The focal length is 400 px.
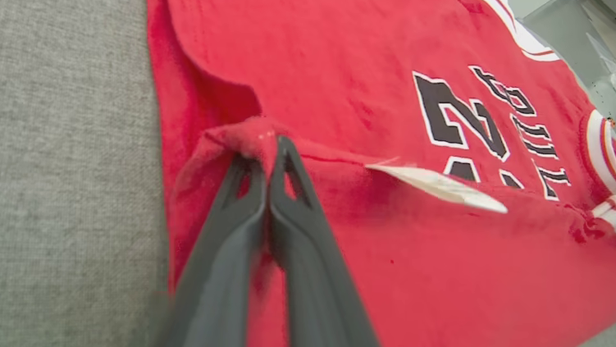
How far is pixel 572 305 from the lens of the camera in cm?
23.6

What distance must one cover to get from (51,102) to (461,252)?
17.1 centimetres

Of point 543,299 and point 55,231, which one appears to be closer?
point 55,231

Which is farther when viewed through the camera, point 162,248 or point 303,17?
point 303,17

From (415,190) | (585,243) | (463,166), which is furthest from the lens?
(585,243)

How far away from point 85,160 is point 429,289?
0.134 metres

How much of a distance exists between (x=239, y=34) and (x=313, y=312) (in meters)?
0.119

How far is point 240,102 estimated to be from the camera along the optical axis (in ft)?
0.419

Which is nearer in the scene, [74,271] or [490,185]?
[74,271]

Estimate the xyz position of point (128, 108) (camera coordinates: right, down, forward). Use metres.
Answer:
(-0.053, -0.019, 0.111)

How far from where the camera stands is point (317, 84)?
0.562 feet

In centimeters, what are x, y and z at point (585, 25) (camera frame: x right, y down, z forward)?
(238.4, -128.6, 360.3)

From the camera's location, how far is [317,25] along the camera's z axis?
0.622ft

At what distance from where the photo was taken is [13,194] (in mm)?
86

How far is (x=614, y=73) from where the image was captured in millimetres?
3142

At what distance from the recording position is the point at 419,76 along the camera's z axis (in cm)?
23.2

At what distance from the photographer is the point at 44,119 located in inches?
3.74

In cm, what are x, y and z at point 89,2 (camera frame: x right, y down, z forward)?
(-6.9, -5.4, 11.5)

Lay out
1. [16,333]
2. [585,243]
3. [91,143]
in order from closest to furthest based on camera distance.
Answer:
1. [16,333]
2. [91,143]
3. [585,243]

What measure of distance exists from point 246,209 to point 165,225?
0.038 meters

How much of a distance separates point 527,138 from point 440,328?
0.592ft

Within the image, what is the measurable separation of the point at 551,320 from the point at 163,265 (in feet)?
0.644

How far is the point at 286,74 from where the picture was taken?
0.531 feet
